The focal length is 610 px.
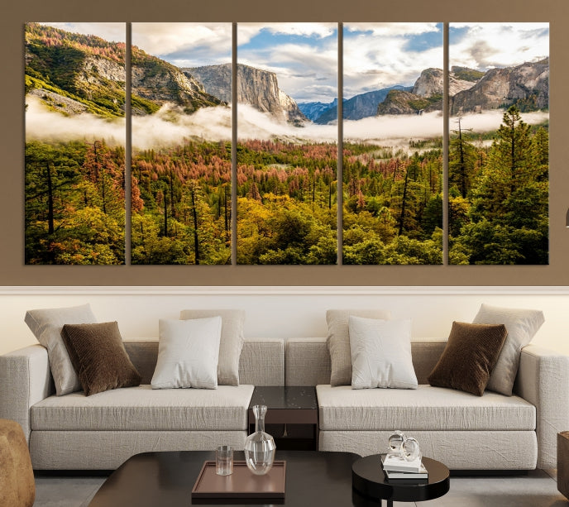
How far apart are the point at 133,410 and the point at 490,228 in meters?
3.13

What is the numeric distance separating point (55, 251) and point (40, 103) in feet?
4.02

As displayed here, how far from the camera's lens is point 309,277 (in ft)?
16.5

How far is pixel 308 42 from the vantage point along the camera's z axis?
5043 mm

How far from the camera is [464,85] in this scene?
5.06m

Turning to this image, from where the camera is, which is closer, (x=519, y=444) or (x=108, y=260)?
(x=519, y=444)

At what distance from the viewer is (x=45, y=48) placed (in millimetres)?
5023

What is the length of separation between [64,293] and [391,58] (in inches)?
130

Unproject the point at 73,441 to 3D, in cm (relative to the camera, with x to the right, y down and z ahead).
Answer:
(-127, 113, 367)

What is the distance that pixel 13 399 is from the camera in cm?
367

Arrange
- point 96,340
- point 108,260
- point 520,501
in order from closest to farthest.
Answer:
point 520,501 < point 96,340 < point 108,260

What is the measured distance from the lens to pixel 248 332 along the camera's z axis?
4930mm

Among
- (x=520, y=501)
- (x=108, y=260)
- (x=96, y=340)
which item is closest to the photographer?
(x=520, y=501)

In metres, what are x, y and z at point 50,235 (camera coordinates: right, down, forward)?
(-1.92, -0.15, 5.00)

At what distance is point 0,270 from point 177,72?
85.7 inches

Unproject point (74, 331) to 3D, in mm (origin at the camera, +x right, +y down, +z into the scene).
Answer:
(-1385, 511, 4016)

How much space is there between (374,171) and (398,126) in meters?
0.42

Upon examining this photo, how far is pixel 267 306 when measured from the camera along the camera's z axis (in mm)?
4934

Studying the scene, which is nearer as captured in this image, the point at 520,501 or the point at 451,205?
the point at 520,501

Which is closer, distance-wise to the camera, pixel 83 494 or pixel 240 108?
pixel 83 494

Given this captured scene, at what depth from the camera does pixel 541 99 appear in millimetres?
5043

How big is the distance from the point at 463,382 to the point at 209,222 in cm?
234

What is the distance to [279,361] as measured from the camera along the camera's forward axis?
4438 mm
